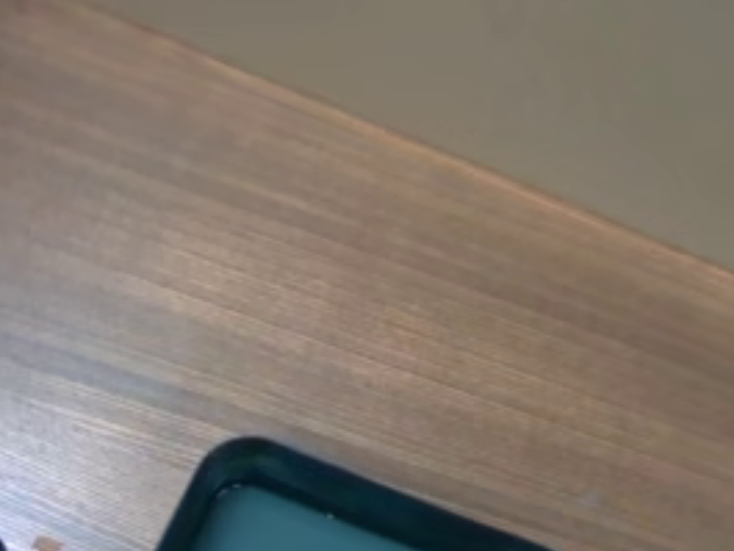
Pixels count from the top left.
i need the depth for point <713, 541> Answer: 47.8 centimeters
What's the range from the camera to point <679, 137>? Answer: 54.9 centimeters
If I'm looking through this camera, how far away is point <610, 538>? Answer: 47.0 centimeters
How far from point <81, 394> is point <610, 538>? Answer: 28.5 centimeters
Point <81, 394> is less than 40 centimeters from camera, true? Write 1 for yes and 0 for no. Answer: 0
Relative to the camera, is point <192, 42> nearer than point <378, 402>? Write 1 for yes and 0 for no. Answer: 0
